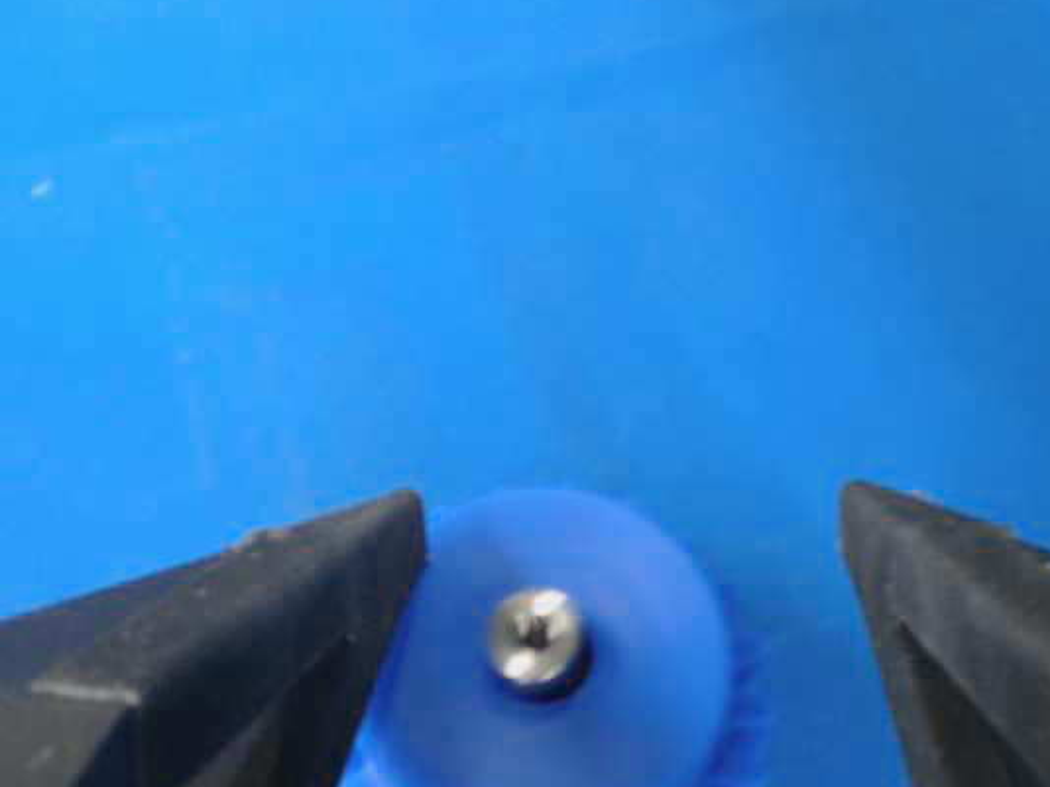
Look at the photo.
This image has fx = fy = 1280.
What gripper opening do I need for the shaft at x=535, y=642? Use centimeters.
1.2 cm
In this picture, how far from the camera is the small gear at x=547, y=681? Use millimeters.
154 mm
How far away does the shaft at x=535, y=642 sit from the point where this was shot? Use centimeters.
15.6 cm
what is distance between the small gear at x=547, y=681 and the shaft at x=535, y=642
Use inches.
0.2 in
